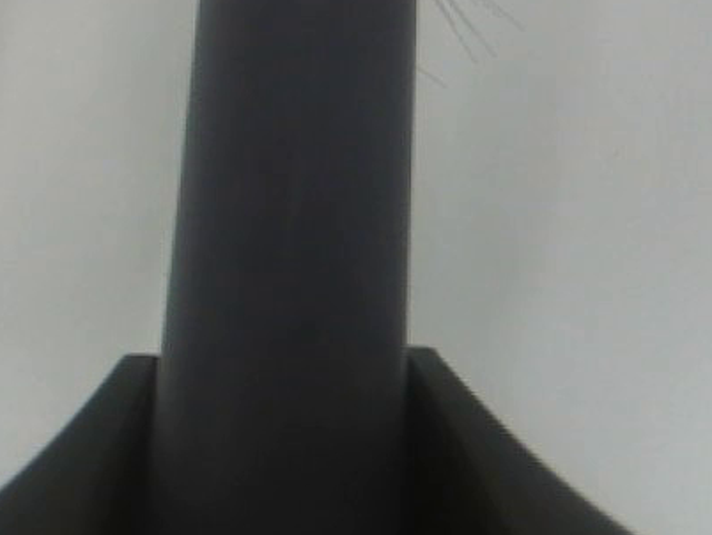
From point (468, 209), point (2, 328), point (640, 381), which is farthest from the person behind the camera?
point (640, 381)

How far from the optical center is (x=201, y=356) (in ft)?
0.309

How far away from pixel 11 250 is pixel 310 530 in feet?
0.572

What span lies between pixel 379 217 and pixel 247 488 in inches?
1.25

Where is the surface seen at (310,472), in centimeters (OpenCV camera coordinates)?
(-0.5, 2.1, 9.3)

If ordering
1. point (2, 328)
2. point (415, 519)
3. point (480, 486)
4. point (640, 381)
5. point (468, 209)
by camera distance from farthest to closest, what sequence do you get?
point (640, 381) > point (468, 209) > point (2, 328) > point (415, 519) > point (480, 486)

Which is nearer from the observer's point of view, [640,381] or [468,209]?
[468,209]

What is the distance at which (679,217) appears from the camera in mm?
331

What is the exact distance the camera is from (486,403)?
1.013 ft

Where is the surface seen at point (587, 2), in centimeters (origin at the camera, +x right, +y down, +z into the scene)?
(7.8, -9.0, 30.5)

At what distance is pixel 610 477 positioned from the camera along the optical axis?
13.13 inches

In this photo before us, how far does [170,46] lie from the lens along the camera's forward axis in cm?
25.0

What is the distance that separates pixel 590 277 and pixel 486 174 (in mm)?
55

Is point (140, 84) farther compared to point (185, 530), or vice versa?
point (140, 84)

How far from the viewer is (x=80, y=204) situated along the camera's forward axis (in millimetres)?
245

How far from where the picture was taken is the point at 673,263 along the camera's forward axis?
0.332 metres

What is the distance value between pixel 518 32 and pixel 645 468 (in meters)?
0.163

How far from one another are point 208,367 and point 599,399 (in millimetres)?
256

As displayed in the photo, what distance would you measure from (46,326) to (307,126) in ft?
0.573

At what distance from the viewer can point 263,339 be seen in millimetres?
93

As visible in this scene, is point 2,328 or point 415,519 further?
point 2,328

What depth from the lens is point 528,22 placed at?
0.297 metres

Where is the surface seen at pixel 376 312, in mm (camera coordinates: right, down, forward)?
(2, 5, 98)
